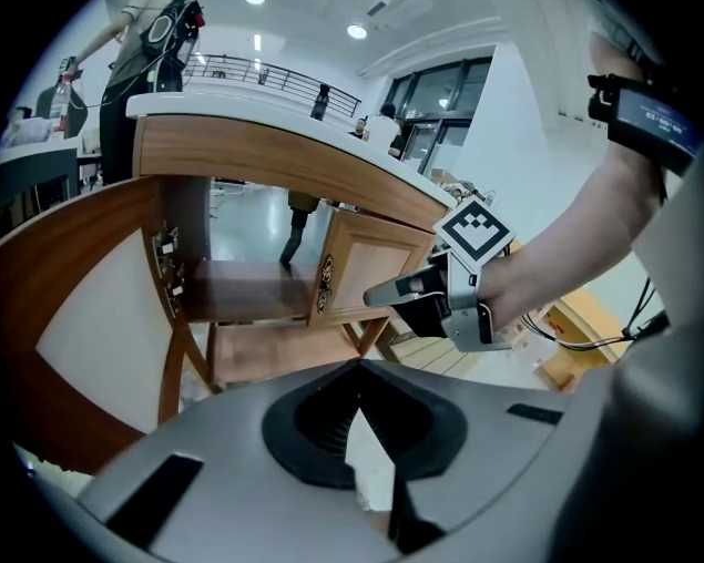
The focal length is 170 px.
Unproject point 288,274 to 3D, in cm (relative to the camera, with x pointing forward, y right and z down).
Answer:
(49.0, -19.1, -2.2)

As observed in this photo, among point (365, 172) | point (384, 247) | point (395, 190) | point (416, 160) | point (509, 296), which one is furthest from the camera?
point (416, 160)

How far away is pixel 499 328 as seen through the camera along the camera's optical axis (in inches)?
5.56

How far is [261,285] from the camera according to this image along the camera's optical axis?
40.8cm

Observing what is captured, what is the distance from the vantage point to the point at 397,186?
269 mm

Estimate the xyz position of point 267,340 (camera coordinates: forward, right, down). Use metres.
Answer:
(0.585, -0.321, 0.227)

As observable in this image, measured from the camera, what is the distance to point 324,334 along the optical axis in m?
0.709

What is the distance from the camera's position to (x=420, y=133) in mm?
2913

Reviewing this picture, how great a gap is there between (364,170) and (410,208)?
0.434 ft

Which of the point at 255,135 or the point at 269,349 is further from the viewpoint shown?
the point at 269,349

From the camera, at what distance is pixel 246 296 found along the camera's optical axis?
1.187ft

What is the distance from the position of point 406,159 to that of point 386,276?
4.236 m

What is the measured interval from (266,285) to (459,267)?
0.427m

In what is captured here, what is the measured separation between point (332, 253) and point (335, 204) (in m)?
0.087

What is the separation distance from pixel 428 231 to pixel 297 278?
38.2cm

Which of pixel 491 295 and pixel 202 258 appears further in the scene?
pixel 202 258

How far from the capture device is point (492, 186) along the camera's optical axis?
1733 millimetres

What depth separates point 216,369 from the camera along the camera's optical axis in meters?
0.420

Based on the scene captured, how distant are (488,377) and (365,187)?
1434mm

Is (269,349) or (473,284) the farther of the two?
(269,349)

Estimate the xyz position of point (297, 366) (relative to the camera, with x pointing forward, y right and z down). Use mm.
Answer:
(553, -195, 305)

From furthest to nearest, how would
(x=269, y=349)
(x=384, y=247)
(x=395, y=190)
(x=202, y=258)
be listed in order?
(x=269, y=349), (x=202, y=258), (x=384, y=247), (x=395, y=190)

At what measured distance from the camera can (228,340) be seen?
1.692 feet
